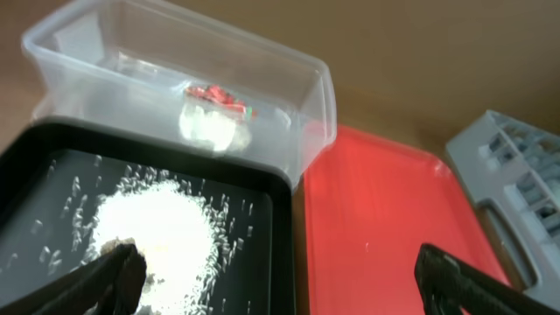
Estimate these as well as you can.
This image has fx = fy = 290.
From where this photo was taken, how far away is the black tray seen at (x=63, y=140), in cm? 29.6 cm
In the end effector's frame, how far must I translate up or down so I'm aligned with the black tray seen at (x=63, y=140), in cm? down: 4.1 cm
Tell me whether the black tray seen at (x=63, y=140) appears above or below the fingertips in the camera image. above
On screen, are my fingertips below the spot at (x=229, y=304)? no
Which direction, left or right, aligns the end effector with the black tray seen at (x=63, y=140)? left
